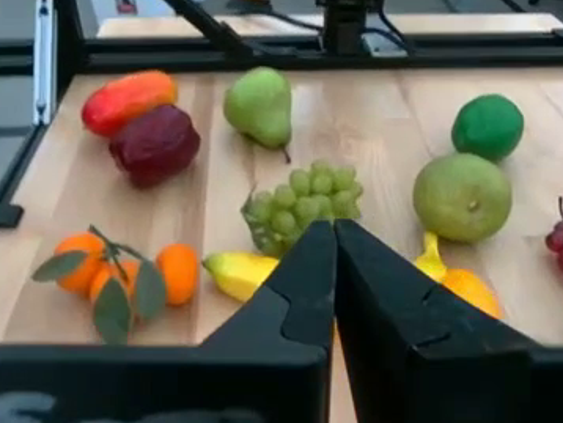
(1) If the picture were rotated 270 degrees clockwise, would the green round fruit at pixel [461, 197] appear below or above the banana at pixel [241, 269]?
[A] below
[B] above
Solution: B
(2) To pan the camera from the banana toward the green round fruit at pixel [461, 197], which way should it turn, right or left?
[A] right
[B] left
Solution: A
